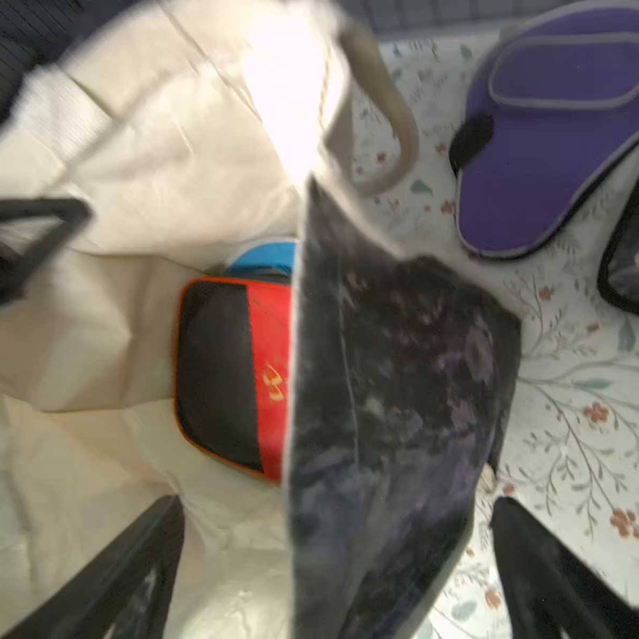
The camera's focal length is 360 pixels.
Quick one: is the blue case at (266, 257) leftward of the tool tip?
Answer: Yes.
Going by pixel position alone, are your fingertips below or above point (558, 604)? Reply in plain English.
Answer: The fingertips appear above point (558, 604) in the frame.
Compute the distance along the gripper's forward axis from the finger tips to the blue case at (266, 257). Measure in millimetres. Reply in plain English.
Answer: The approach depth from the fingertips to the blue case at (266, 257) is about 240 millimetres.
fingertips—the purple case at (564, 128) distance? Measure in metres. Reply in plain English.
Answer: From the end effector fingertips to the purple case at (564, 128) it is 0.411 metres.
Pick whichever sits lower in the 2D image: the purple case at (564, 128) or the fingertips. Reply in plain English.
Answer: In the 2D image, the fingertips appear lower than the purple case at (564, 128).
